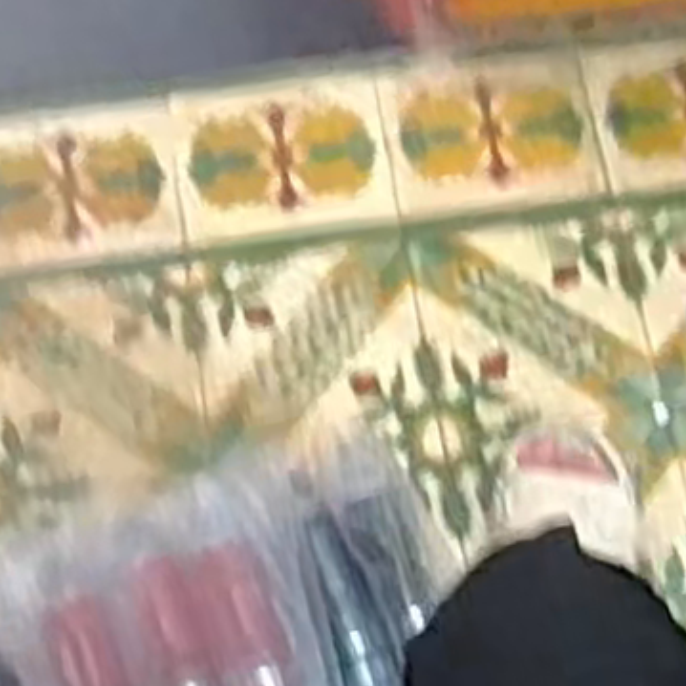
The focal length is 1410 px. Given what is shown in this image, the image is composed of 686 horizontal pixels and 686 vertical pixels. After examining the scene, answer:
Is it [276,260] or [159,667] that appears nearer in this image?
[159,667]

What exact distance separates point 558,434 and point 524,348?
12.1 centimetres

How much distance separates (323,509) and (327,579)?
0.06 meters

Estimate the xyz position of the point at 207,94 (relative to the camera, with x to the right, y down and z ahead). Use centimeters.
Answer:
(-13.1, -23.8, 138.0)

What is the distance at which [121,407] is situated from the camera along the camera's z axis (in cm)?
122.0

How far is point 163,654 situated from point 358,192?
0.50 metres

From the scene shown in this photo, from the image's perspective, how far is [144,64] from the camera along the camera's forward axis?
142.4 cm

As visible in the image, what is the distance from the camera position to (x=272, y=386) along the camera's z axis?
1.24m

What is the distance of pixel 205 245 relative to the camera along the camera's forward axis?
4.297ft

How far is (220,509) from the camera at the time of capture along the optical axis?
1063mm

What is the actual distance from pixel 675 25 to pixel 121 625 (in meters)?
0.80

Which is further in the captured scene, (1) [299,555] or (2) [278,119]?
(2) [278,119]

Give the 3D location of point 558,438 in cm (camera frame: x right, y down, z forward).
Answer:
(17.7, 7.9, 115.6)

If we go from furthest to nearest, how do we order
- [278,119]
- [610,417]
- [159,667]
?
1. [278,119]
2. [610,417]
3. [159,667]

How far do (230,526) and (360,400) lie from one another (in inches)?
8.65

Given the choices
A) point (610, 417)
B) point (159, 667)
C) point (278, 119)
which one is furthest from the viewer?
point (278, 119)

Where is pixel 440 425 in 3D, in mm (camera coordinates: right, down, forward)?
(84, 71, 1219)

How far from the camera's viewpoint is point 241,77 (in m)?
1.39

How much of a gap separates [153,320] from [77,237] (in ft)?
0.37

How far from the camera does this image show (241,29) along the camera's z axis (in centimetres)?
142.5

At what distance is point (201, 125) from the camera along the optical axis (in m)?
1.35

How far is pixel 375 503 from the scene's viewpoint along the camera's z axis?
1.11m
